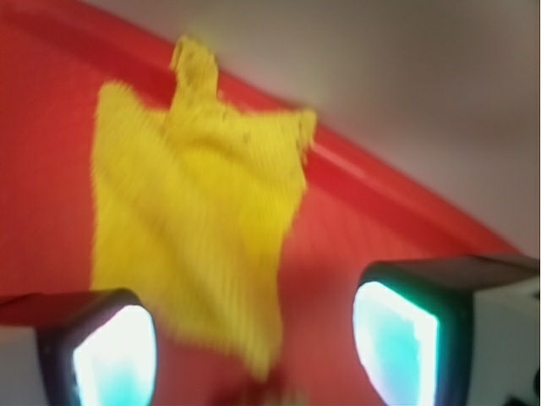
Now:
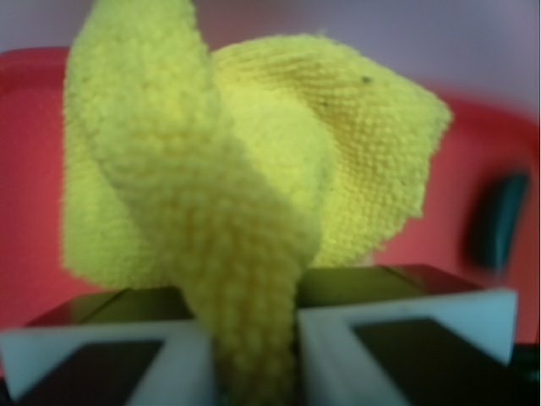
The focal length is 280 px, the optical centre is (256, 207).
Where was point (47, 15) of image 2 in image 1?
out of view
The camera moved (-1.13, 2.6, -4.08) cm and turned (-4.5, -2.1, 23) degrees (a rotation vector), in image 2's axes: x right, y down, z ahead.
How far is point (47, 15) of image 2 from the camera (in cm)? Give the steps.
Match in image 1: out of view, so can't triangulate
Depth by eye ~ 15.2 cm
